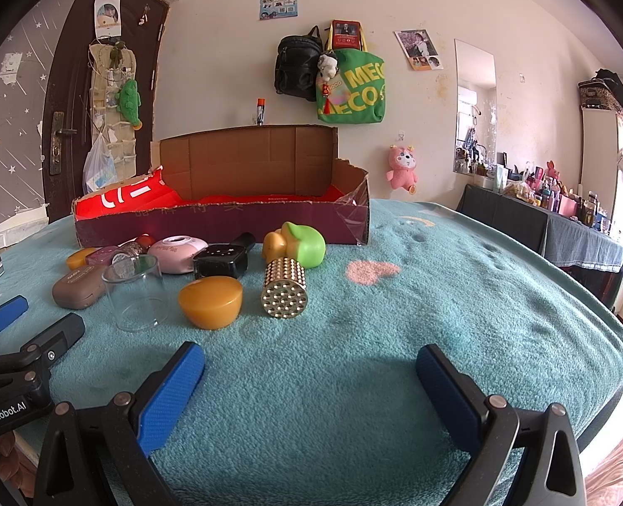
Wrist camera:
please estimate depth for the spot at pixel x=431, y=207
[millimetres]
~497 mm

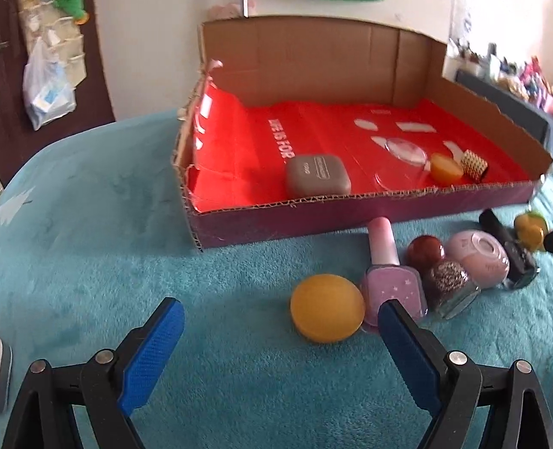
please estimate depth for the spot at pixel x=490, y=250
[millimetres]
~135 mm

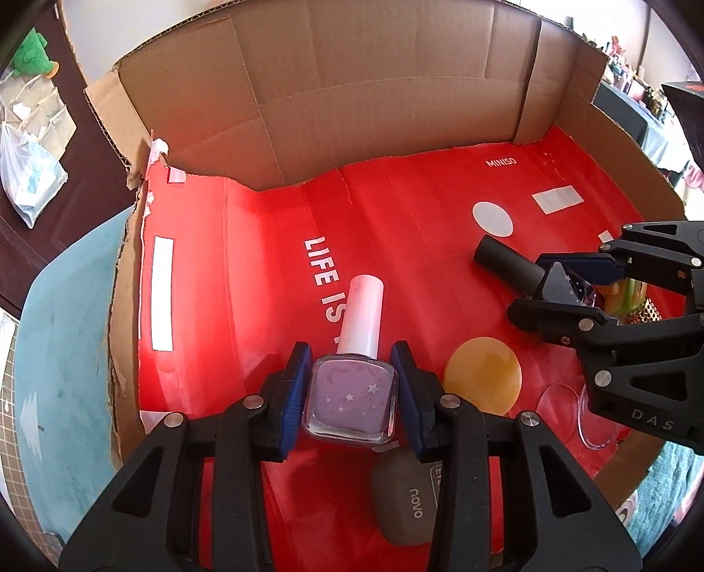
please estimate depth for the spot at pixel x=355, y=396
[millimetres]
~92 mm

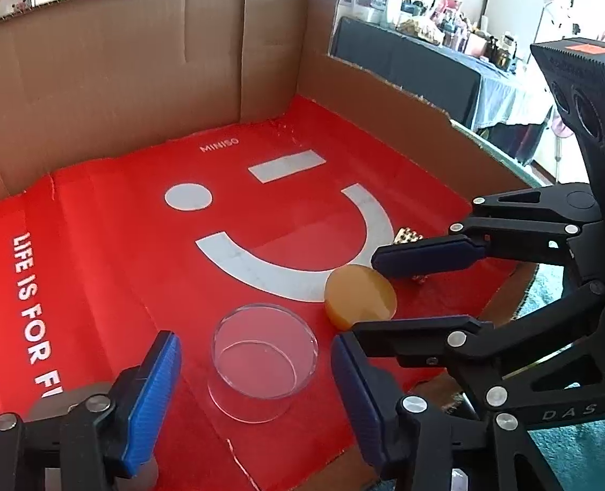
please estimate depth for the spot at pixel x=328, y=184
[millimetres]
~251 mm

